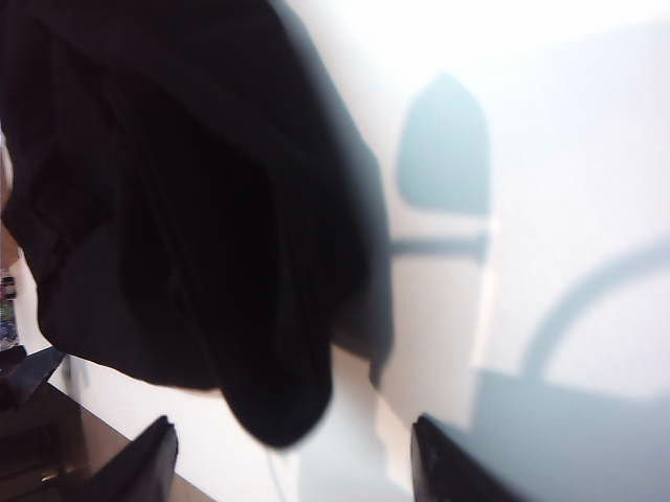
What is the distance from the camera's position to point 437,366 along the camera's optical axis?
0.358 ft

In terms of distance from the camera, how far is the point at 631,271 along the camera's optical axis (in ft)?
0.248

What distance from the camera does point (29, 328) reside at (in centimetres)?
77.9

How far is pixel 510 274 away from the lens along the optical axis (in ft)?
0.302

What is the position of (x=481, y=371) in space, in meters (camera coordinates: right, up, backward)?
(0.029, -0.026, -0.100)

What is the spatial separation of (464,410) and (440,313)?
2.2 cm

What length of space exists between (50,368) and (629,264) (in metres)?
0.527

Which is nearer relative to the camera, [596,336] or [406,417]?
[596,336]

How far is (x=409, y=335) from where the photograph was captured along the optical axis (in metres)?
0.115

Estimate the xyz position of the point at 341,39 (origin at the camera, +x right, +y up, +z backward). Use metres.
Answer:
(0.000, 0.053, -0.121)

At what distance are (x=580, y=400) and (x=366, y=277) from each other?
56mm

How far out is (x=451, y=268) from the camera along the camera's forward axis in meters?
0.102

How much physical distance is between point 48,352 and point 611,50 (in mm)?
543

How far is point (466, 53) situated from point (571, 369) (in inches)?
2.46

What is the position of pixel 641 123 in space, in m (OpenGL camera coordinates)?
(0.045, 0.019, -0.072)

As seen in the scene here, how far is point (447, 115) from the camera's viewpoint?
0.324 feet

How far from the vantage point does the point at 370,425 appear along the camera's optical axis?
0.130 m

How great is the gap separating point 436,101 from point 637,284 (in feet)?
0.170

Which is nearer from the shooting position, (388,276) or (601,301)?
(601,301)

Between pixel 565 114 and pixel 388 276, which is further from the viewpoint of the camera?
pixel 388 276

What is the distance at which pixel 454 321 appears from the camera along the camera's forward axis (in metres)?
0.104
